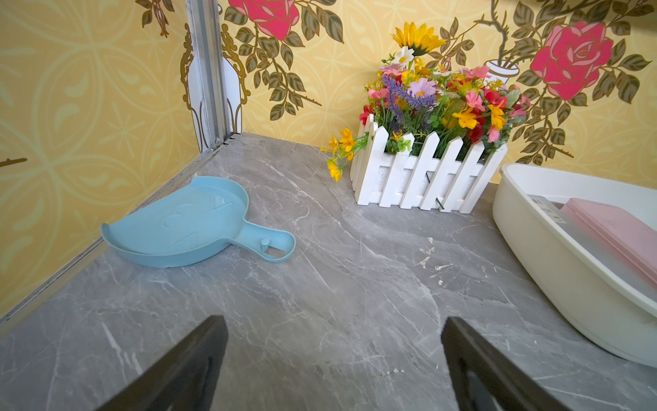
Would you say the spot at 469,100 or the spot at 211,168 is farther from the camera? Return JSON. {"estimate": "spot at 211,168"}
From the camera's point of view, which is nearer: the spot at 537,104 or the spot at 363,239? Return JSON. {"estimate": "spot at 363,239"}
Estimate the camera's range to the spot at 569,110. I need it in centimetres. Return JSON. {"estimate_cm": 45.0}
What's the z-distance of the spot at 281,189 from the camera in centimetres? Return JSON. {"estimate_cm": 36.3}
What distance is the spot at 81,114 from the camera at in centimetres? Return JSON. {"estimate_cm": 25.3}
